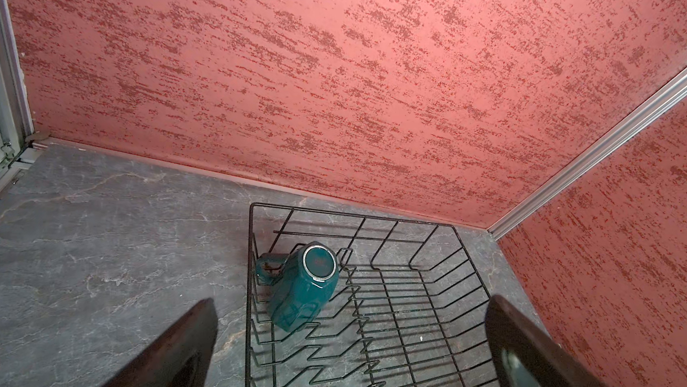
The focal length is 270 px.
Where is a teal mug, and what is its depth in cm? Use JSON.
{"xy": [305, 285], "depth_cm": 34.3}
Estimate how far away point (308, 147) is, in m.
0.57
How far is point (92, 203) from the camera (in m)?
0.41
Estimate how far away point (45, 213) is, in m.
0.37
